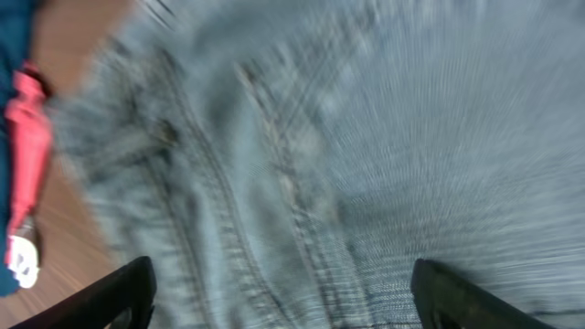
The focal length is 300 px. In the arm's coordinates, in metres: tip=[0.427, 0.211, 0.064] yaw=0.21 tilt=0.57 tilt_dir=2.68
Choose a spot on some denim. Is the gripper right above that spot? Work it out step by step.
Denim: pixel (309, 142)
Where the gripper would land: (351, 218)
Error right in the picture ~ -0.025 m
Error up in the picture ~ 0.041 m
Picture right, in the arm's axes = (cos(yaw), sin(yaw)) = (cos(0.21), sin(0.21)) = (0.978, 0.208)
Picture up, in the arm's axes = (-sin(yaw), cos(yaw)) = (-0.208, 0.978)
Move = error right * picture right + error up * picture up = -0.025 * (0.978, 0.208) + 0.041 * (-0.208, 0.978) = (-0.033, 0.035) m
Goal = tip + move = (0.427, 0.211) + (-0.033, 0.035) = (0.394, 0.246) m
Distance to move = sqrt((-0.033)**2 + 0.035**2) = 0.048 m
Lined up (within 0.02 m)? 0.048 >= 0.02, so no
